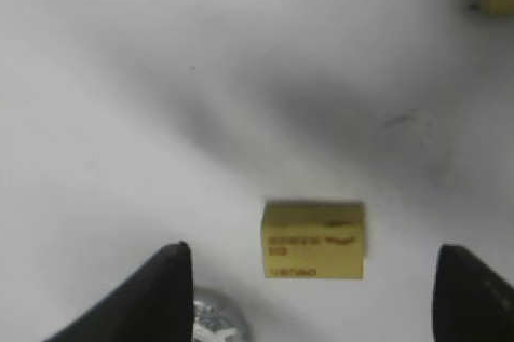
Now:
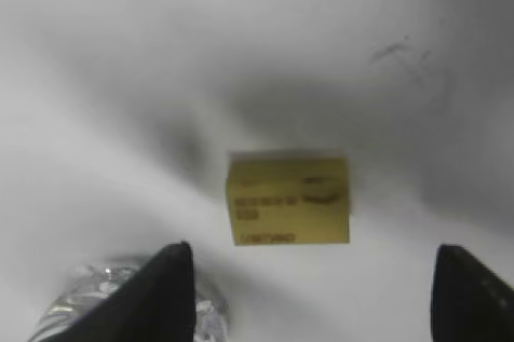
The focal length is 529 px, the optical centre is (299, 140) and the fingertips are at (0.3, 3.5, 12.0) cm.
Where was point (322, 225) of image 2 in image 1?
[340, 263]
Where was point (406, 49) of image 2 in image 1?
[414, 119]
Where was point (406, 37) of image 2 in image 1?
[413, 109]
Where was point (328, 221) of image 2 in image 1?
[345, 259]
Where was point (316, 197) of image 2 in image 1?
[336, 239]
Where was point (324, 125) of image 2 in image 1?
[345, 178]
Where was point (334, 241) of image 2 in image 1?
[349, 276]
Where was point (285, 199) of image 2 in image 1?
[310, 239]
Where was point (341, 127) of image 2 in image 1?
[360, 180]
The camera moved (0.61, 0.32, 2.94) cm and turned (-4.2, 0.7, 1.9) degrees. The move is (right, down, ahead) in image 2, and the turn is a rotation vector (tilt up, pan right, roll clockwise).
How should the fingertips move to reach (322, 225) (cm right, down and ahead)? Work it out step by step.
In image 1: (340, 263)
Lens distortion: small
Without the rotation = (340, 263) rotated by (4.2, -0.7, -1.9) degrees = (336, 221)
Parallax in x = 336 − 322 = 14 px
Pixels from centre = 336 − 299 = 37 px
Depth = (focal length × move right − pixels from centre × move ahead) / parallax = (529 × 0.61 − 37 × 2.94) / 14 = (322.69 − 108.78) / 14 = 213.91 / 14 = 15.3 cm
Right of the camera = (x − centre x) × depth / focal length = (322 − 299) × 15.3 / 529 = 0.7 cm
Down from the camera = (y − centre y) × depth / focal length = (225 − 140) × 15.3 / 529 = 2.5 cm
From the fingertips = (right, down, depth) − fingertips = (0.7, 2.5, 15.3) − (0.3, 3.5, 12.0) = (0.4, -1.0, 3.3) cm
Between the fingers? no
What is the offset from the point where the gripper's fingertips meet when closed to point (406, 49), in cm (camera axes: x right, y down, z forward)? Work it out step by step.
In image 1: (414, 119)
Lens distortion: small
Without the rotation = (414, 119) rotated by (4.2, -0.7, -1.9) degrees = (406, 76)
Parallax in y = 76 − 49 = 27 px
Pixels from centre = 76 − 140 = -64 px
Depth = (focal length × move down − pixels from centre × move ahead) / parallax = (529 × 0.32 − (-64) × 2.94) / 27 = (169.28 − (-188.16)) / 27 = 357.44 / 27 = 13.2 cm
Right of the camera = (x − centre x) × depth / focal length = (406 − 299) × 13.2 / 529 = 2.7 cm
Down from the camera = (y − centre y) × depth / focal length = (49 − 140) × 13.2 / 529 = -2.3 cm
From the fingertips = (right, down, depth) − fingertips = (2.7, -2.3, 13.2) − (0.3, 3.5, 12.0) = (2.4, -5.8, 1.2) cm
Between the fingers? no
